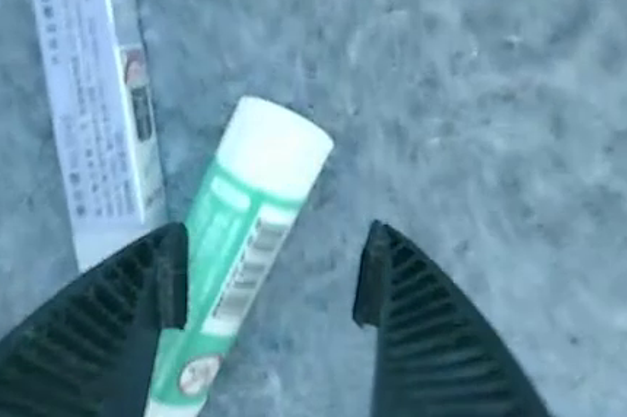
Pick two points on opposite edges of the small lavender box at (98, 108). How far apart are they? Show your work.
True size ≈ 2.2 cm
Edges: (52, 116), (154, 99)
Size in the image = sqrt((154 - 52)^2 + (116 - 99)^2) = 103 px
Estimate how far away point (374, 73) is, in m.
0.133
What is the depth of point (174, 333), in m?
0.129
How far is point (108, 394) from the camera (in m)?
0.086
